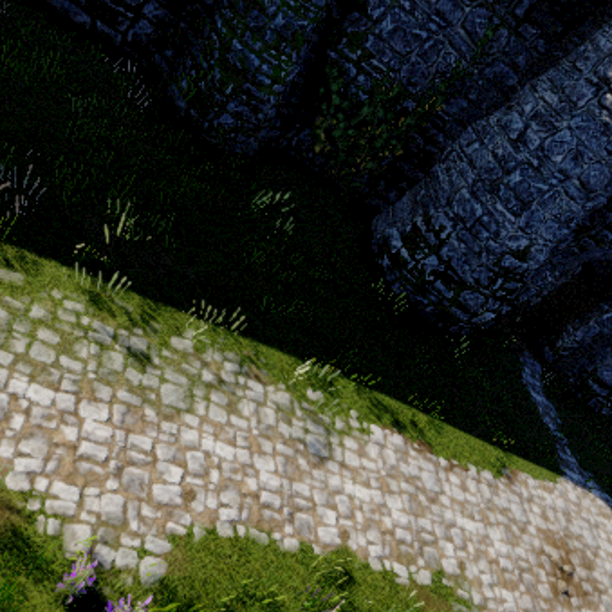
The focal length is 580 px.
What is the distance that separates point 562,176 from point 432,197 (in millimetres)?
3358

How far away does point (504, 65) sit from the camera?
15969 mm

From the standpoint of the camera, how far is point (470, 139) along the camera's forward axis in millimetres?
15524

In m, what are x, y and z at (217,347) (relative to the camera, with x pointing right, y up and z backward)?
(-1.56, -0.78, -10.11)

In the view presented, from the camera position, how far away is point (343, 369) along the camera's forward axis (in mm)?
11909

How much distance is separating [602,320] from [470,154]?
294 inches

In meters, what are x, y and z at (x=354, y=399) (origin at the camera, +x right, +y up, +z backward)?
(0.97, -1.93, -11.48)

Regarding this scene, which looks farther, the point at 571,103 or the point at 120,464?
the point at 571,103

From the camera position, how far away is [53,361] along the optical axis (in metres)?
7.92

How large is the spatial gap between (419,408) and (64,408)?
782cm

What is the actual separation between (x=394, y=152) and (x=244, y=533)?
12.6 meters

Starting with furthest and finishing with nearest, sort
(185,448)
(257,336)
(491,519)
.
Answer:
1. (491,519)
2. (257,336)
3. (185,448)

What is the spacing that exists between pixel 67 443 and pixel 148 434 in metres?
1.17

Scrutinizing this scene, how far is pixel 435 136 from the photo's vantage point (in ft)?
56.6

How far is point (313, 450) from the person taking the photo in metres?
9.96

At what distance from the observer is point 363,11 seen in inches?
584

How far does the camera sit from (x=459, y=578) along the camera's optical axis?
10.0 metres

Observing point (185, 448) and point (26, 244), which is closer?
point (185, 448)

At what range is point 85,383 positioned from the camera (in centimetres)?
801

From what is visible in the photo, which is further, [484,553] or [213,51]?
[213,51]

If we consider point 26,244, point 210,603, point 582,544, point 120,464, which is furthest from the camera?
point 582,544

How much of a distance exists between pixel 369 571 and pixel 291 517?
156 cm

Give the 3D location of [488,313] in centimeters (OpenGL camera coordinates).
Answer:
(524, -29, -1677)
